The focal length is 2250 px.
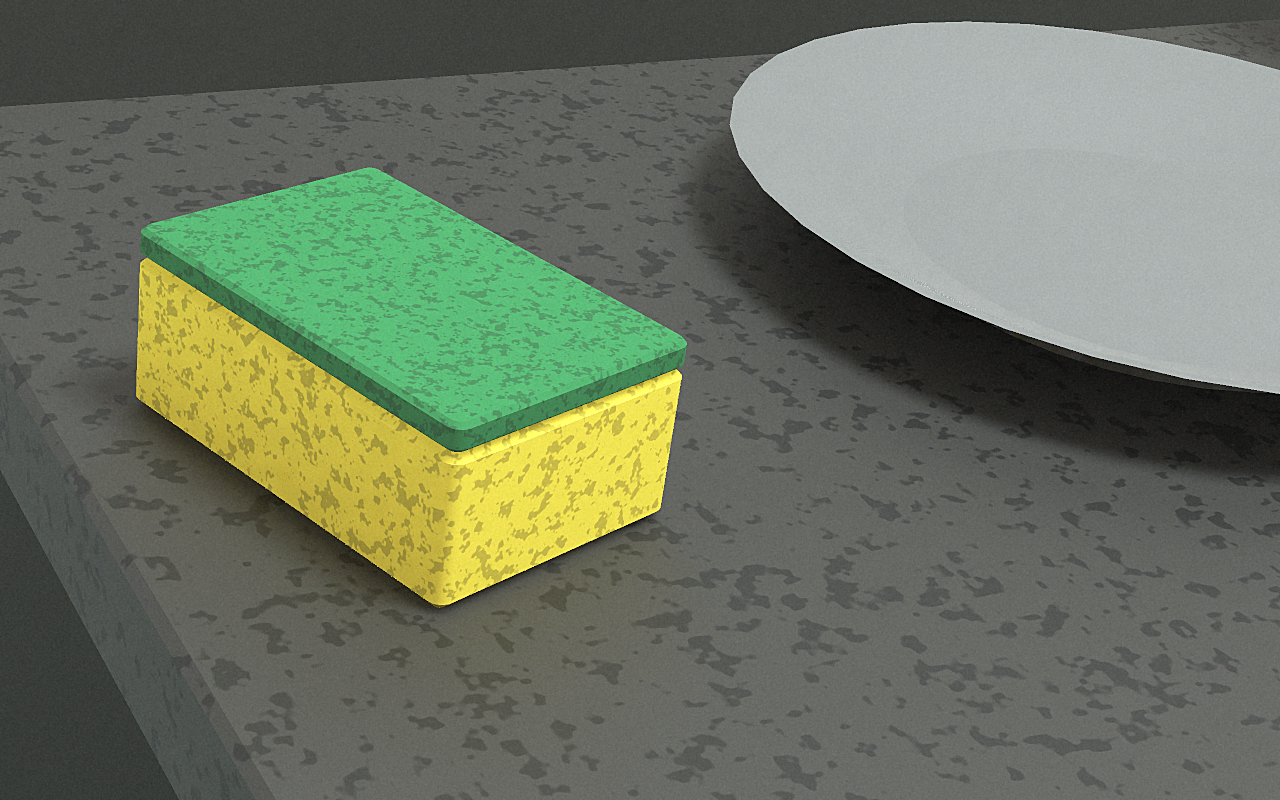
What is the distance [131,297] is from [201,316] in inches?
2.79

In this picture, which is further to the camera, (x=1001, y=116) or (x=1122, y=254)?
(x=1001, y=116)

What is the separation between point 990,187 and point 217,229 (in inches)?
9.55

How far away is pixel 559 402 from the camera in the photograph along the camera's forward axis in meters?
0.399

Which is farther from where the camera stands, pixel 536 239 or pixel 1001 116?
pixel 1001 116

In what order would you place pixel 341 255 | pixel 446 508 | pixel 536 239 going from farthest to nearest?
pixel 536 239, pixel 341 255, pixel 446 508

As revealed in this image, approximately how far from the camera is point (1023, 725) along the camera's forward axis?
1.297ft

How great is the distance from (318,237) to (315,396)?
0.146ft

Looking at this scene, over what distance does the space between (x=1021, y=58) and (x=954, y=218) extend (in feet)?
0.315

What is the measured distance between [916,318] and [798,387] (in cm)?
5.2

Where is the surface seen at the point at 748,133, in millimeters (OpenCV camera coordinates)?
(27, -66, 562)

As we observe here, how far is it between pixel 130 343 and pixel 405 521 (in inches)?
4.09

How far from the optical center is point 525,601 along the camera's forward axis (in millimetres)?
408

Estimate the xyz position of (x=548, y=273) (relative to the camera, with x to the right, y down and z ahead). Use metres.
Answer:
(-0.018, -0.025, 0.438)

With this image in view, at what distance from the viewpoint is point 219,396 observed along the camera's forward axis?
0.429 meters

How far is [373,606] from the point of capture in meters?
0.400

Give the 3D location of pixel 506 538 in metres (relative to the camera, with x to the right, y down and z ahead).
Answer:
(-0.024, 0.025, 0.405)

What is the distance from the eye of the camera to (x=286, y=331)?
40.8 centimetres

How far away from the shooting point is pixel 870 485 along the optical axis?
46.2 centimetres

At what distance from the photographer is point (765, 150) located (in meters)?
0.558

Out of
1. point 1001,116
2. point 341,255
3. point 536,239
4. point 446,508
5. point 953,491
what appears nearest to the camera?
point 446,508

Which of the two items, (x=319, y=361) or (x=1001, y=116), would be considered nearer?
(x=319, y=361)

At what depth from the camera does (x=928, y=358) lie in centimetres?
51.6
